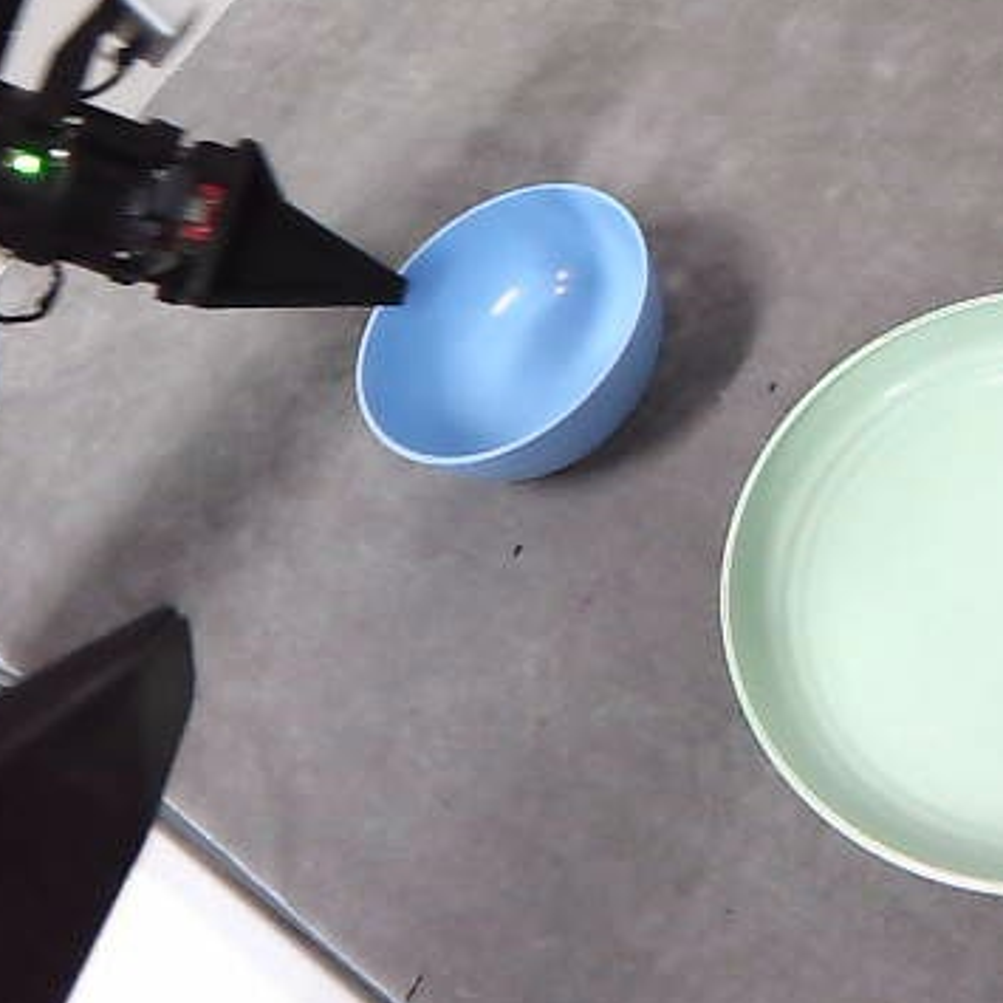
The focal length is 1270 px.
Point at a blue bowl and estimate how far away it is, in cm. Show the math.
Location: (512, 357)
Edge pixels: (434, 463), (611, 198)
Apparent size = √((611 − 434)² + (463 − 198)²) = 319 px
True size ≈ 12.8 cm
Distance from the camera = focal length × true size ÷ apparent size = 1270 × 12.8 ÷ 319 = 51.0 cm
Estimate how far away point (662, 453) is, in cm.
50.2
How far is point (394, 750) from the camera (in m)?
0.48
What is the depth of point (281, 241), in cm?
49.2
